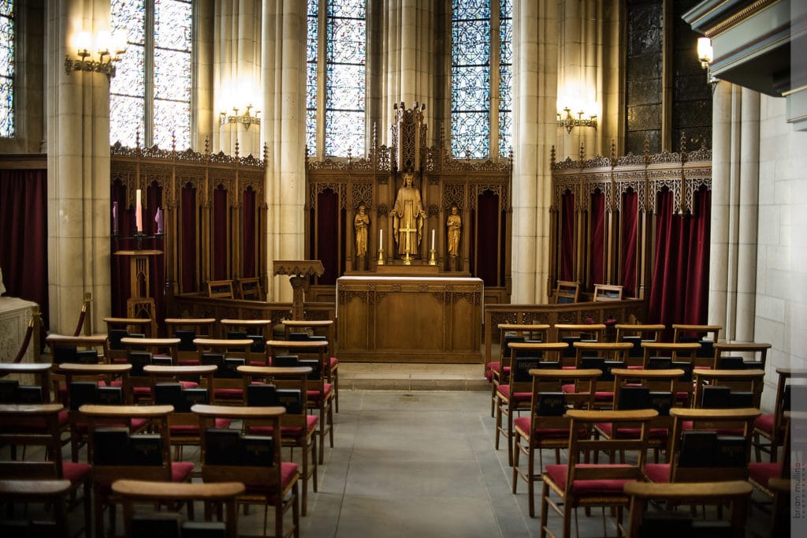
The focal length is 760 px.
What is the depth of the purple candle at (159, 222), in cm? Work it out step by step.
Edge pixels: (159, 206), (158, 234)
Physical size: about 38.8 cm
Size in pixels = sqrt((159 - 158)^2 + (234 - 206)^2) = 28 px
Distance from the camera = focal length * physical size / size in pixels = 760 * 38.8 / 28 = 1053.1 cm
